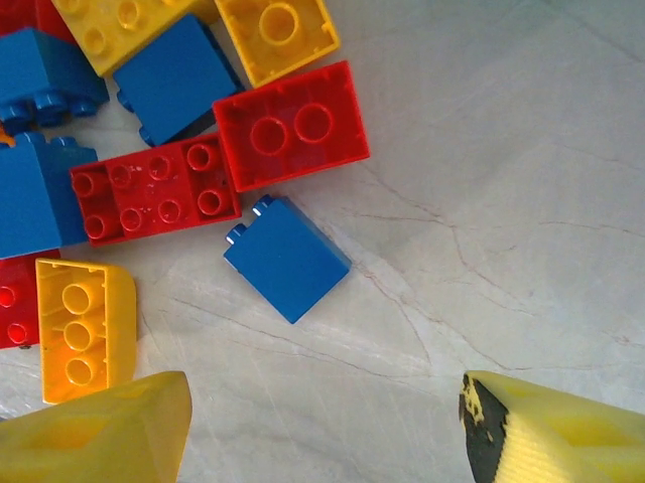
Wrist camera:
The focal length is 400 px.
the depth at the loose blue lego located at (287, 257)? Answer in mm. 149 mm.
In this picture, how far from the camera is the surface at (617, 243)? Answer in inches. Close to 5.7 in.
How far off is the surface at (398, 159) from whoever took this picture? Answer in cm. About 15.1 cm.
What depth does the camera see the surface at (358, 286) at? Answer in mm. I'd estimate 162 mm.
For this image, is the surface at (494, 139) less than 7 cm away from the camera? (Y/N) N
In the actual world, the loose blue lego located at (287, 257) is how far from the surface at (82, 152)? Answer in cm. My estimate is 9.5 cm.
